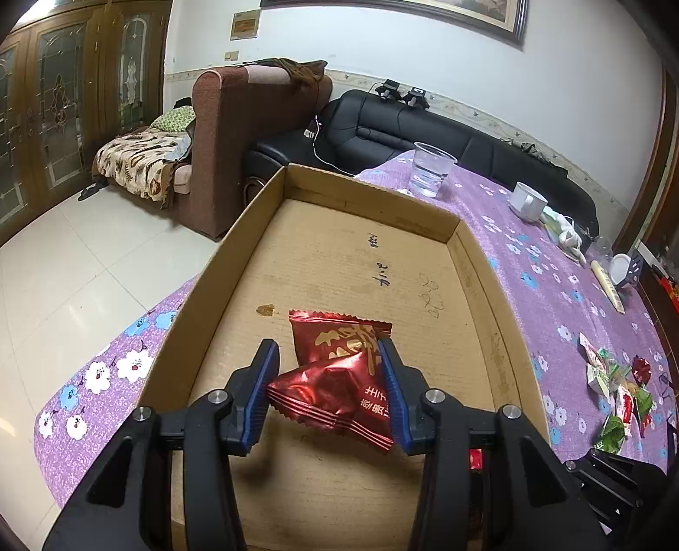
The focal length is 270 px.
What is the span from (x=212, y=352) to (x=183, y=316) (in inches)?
1.36

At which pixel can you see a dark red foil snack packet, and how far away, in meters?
(332,395), 0.090 meters

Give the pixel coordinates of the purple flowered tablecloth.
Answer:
(557,295)

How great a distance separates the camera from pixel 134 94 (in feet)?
5.37

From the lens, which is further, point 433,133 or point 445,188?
point 433,133

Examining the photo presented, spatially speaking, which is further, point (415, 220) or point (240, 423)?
point (415, 220)

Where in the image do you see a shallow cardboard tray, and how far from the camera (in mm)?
(371, 196), 270 mm

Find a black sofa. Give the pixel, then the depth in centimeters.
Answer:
(427, 127), 127.5 centimeters

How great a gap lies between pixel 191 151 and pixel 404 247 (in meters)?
1.33

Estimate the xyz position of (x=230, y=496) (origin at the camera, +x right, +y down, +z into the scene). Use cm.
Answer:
(-2.4, 5.1, 4.2)

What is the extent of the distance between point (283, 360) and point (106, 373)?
0.365 feet

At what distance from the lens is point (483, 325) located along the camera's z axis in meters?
0.20

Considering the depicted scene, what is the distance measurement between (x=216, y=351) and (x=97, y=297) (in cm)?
136.8

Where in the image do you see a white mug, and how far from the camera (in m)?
(529, 202), 0.435 m

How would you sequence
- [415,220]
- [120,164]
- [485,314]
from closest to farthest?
[485,314] < [415,220] < [120,164]

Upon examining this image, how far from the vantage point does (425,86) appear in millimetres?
1316

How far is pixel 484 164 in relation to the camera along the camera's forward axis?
1233 millimetres

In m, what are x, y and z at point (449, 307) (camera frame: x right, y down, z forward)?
(0.094, 0.027, 0.212)

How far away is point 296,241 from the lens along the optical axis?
225mm

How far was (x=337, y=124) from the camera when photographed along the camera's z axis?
140.5 cm

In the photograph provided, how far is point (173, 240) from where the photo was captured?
1.29 metres

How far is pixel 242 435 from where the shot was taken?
6.3cm
